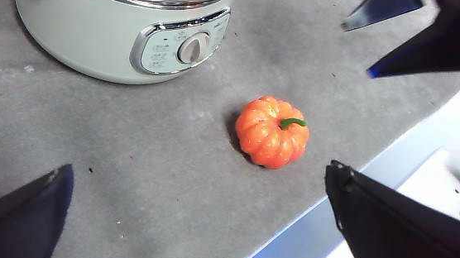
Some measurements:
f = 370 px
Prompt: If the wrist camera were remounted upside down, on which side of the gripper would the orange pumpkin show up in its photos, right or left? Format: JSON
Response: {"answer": "left"}

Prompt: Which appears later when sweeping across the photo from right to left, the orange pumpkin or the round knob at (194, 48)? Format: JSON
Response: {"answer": "the round knob"}

